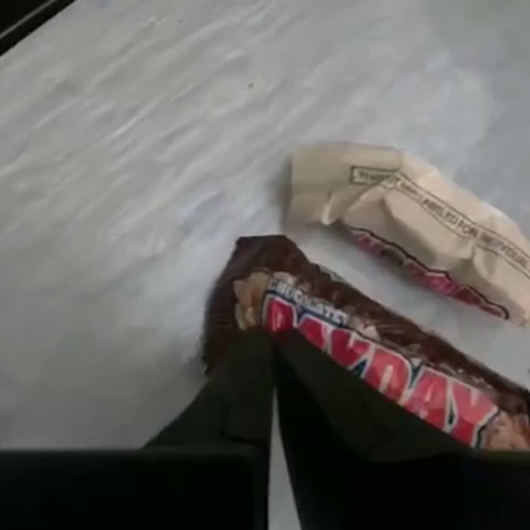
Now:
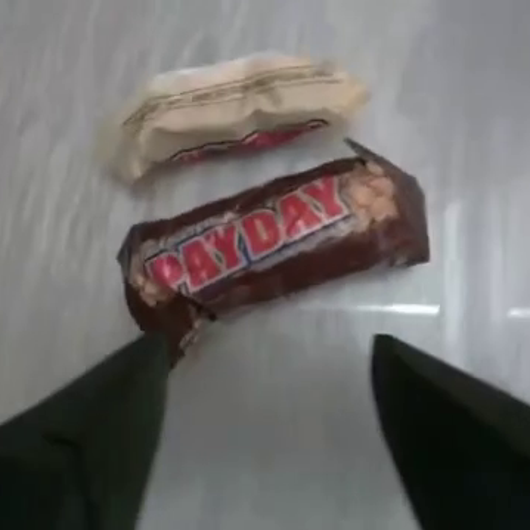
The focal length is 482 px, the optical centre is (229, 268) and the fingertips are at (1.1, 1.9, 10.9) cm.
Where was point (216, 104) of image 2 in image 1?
[440, 223]
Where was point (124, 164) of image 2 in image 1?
[311, 198]
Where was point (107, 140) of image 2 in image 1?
[318, 163]
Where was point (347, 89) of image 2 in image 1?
out of view
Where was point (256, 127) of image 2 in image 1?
[449, 269]
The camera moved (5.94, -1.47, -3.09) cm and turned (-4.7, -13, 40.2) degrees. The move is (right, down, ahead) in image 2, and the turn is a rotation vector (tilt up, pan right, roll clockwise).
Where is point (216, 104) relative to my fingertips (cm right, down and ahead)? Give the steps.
Match in image 1: (440, 223)
Lens distortion: small
Without the rotation = (440, 223) rotated by (4.7, 13, -40.2) degrees = (474, -8)
Disparity in x = 474 - 216 = 258 px
Pixels from centre = 474 - 229 = 245 px
Depth = (focal length · move right - pixels from centre · move ahead) / disparity = (482 · 5.94 - 245 · (-3.09)) / 258 = (2863.08 - (-757.05)) / 258 = 3620.13 / 258 = 14.0 cm
Right of the camera = (x - centre x) · depth / focal length = (216 - 229) · 14.0 / 482 = -0.4 cm
Down from the camera = (y - centre y) · depth / focal length = (104 - 268) · 14.0 / 482 = -4.8 cm
From the fingertips = (right, down, depth) - fingertips = (-0.4, -4.8, 14.0) - (1.1, 1.9, 10.9) = (-1.5, -6.7, 3.1) cm
Between the fingers? no
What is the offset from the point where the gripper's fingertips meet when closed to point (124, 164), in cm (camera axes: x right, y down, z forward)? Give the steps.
Match in image 1: (311, 198)
Lens distortion: small
Without the rotation = (311, 198) rotated by (4.7, 13, -40.2) degrees = (338, 78)
Disparity in x = 338 - 124 = 214 px
Pixels from centre = 338 - 229 = 109 px
Depth = (focal length · move right - pixels from centre · move ahead) / disparity = (482 · 5.94 - 109 · (-3.09)) / 214 = (2863.08 - (-336.81)) / 214 = 3199.89 / 214 = 15.0 cm
Right of the camera = (x - centre x) · depth / focal length = (124 - 229) · 15.0 / 482 = -3.3 cm
Down from the camera = (y - centre y) · depth / focal length = (164 - 268) · 15.0 / 482 = -3.2 cm
From the fingertips = (right, down, depth) - fingertips = (-3.3, -3.2, 15.0) - (1.1, 1.9, 10.9) = (-4.4, -5.1, 4.1) cm
Between the fingers? no
